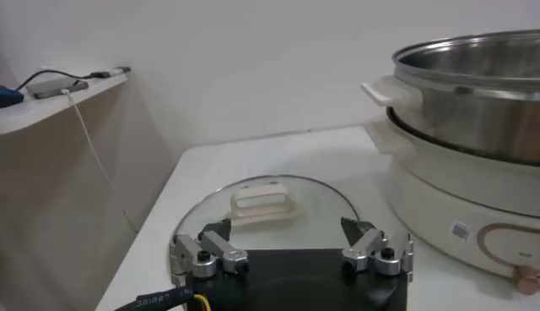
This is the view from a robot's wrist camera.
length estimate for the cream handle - 0.09 meters
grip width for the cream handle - 0.05 meters
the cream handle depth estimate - 0.41 meters
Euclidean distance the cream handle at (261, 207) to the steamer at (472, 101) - 0.28 meters
